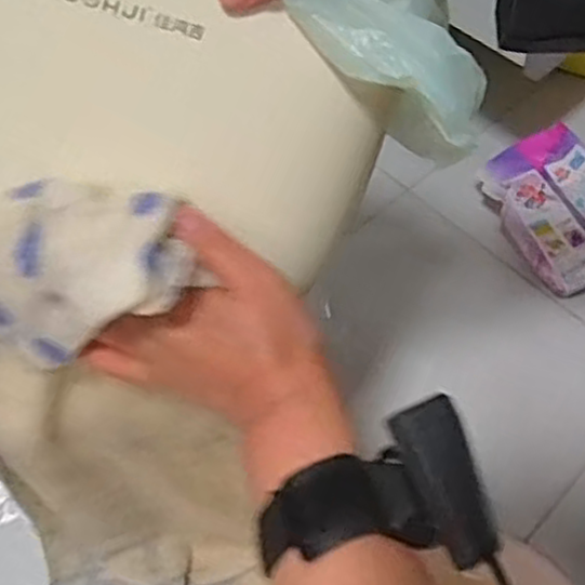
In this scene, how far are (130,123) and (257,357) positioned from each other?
136mm

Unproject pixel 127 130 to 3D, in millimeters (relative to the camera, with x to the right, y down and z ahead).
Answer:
(-80, -82, 399)

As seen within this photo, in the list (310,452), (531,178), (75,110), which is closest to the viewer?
(310,452)

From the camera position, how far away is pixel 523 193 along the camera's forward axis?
35.95 inches

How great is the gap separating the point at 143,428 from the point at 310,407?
0.180m

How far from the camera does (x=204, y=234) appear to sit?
37.1 centimetres

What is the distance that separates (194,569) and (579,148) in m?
0.640

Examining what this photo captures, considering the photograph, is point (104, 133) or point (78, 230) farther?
point (104, 133)

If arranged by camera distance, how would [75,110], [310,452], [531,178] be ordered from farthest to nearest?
1. [531,178]
2. [75,110]
3. [310,452]

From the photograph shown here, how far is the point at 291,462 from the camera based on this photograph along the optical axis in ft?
1.129

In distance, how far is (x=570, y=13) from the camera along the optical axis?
0.299m

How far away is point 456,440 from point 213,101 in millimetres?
205

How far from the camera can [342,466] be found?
1.119ft

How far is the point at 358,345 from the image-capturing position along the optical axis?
0.949m

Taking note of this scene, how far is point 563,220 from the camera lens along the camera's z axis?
2.930ft

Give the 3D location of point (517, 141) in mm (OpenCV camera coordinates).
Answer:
(296, -198, 967)

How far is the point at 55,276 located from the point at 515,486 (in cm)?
58.7

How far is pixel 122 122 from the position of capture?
0.398 meters

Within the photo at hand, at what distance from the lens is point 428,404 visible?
0.354 metres

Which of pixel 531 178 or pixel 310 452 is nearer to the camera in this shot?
pixel 310 452

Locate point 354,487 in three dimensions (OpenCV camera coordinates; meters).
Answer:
(0.028, 0.079, 0.337)

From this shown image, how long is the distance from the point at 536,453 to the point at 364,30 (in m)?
0.605

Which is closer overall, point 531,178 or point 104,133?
point 104,133
